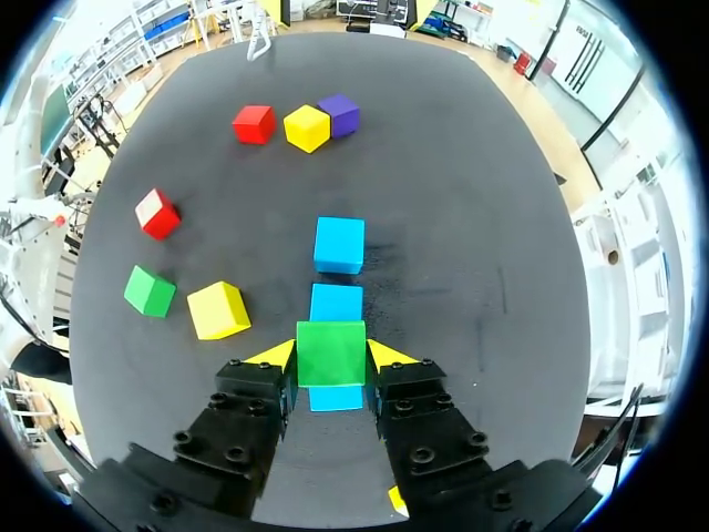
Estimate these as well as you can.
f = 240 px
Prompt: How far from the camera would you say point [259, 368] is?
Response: The depth of point [259, 368] is 76 mm.

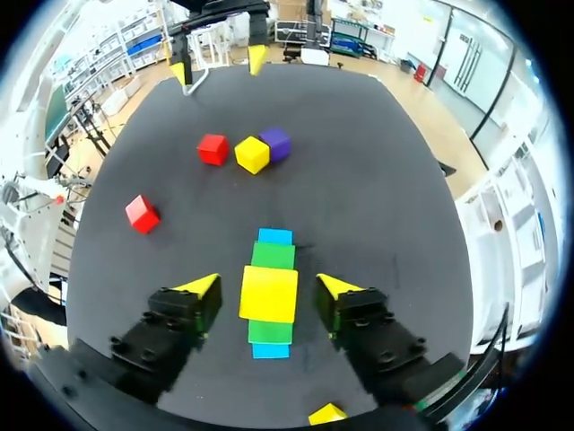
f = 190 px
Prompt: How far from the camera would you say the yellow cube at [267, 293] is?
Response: The depth of the yellow cube at [267, 293] is 96 mm.

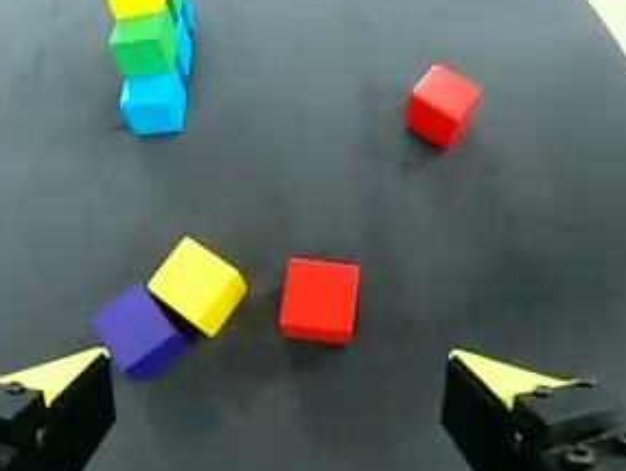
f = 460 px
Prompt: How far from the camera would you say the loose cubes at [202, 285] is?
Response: The depth of the loose cubes at [202, 285] is 195 mm.

